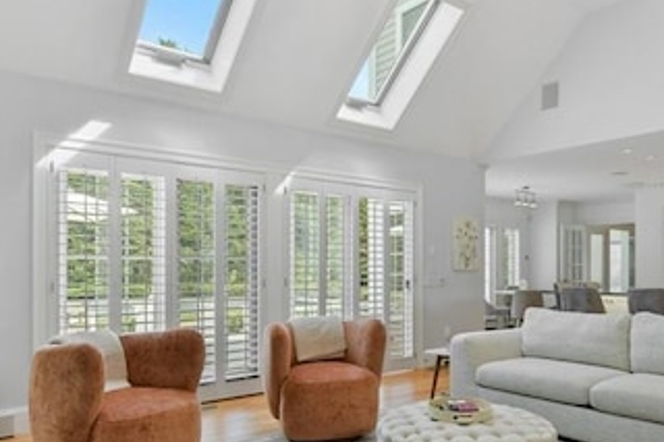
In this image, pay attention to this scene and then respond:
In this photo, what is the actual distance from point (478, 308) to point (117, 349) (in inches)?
193

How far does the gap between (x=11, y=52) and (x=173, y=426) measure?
290 centimetres

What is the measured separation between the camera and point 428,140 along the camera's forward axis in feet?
21.4

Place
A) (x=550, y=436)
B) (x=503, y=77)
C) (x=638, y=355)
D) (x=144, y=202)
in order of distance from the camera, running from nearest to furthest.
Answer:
(x=550, y=436) → (x=638, y=355) → (x=144, y=202) → (x=503, y=77)

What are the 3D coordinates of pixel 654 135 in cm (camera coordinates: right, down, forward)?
(322, -83, 549)

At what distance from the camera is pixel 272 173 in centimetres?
537

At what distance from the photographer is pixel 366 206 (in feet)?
19.9

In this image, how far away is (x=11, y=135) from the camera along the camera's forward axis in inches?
165

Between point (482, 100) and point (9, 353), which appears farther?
point (482, 100)

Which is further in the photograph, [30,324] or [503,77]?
[503,77]

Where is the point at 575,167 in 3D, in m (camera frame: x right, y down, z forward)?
(3.19, -0.68, 7.21)

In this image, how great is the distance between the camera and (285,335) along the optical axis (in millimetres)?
3788

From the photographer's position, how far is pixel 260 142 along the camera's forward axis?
5367 millimetres

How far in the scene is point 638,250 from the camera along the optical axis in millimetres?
8769

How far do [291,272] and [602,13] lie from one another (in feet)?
13.6

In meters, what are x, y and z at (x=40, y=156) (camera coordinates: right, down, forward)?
(-2.08, -0.44, 4.26)

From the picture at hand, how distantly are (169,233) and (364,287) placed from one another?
2.18 metres

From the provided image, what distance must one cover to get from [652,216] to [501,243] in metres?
2.82

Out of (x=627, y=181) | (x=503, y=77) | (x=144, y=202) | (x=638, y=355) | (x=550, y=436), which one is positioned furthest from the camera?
(x=627, y=181)

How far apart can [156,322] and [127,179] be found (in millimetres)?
1154

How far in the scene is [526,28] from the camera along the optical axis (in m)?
5.77

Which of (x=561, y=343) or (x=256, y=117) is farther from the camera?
(x=256, y=117)

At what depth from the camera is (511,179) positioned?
8496 mm
